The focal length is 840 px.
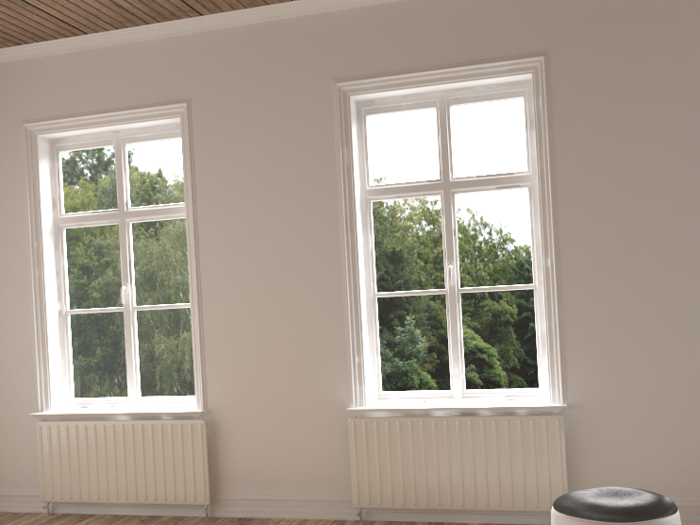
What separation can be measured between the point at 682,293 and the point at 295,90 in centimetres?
249

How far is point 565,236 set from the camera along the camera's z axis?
15.3ft

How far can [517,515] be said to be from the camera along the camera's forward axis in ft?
15.3

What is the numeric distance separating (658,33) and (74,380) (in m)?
4.22

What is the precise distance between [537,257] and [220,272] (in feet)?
6.28

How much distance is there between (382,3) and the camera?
497 cm

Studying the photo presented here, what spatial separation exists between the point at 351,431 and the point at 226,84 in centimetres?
225

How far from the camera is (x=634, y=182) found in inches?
180

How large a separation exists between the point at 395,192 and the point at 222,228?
1.10m

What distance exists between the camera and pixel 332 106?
5027 mm

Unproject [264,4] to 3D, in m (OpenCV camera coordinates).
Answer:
(-0.51, -1.54, 5.05)

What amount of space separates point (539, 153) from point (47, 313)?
131 inches

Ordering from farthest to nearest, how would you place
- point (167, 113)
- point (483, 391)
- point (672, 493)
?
point (167, 113) > point (483, 391) > point (672, 493)

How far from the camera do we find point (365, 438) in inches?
190

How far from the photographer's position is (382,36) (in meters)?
4.96

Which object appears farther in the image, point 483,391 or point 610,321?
point 483,391

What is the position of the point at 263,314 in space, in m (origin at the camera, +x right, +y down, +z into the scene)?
(-0.53, 0.32, 5.10)

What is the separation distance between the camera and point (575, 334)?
4.63m

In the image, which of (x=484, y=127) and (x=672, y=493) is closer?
(x=672, y=493)

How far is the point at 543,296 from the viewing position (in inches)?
186

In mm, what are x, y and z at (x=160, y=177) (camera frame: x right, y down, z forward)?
(-1253, -558, 5536)

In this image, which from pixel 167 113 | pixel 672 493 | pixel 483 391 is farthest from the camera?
pixel 167 113

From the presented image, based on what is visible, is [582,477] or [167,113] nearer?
[582,477]
